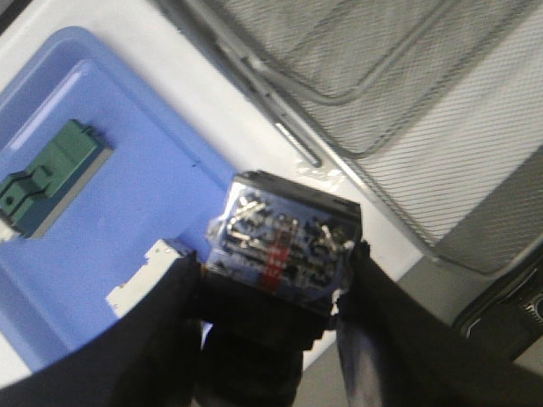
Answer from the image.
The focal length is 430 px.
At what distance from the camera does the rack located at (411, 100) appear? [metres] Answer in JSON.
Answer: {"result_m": 0.385}
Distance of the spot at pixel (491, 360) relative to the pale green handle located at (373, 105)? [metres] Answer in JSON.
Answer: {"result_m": null}
